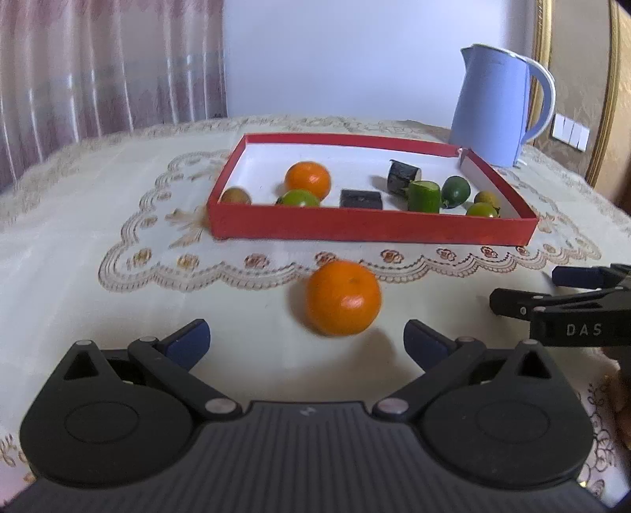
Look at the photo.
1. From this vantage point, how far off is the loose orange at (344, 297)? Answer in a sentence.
Its depth is about 14.6 cm.
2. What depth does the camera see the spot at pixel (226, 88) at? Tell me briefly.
Somewhere near 112.0 cm.
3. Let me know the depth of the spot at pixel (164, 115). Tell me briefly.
About 92.3 cm.
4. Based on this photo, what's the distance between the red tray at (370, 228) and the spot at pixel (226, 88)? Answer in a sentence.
The distance is about 120.5 cm.
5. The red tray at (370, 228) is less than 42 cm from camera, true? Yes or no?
yes
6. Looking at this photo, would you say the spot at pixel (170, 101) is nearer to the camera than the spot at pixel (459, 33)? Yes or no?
no
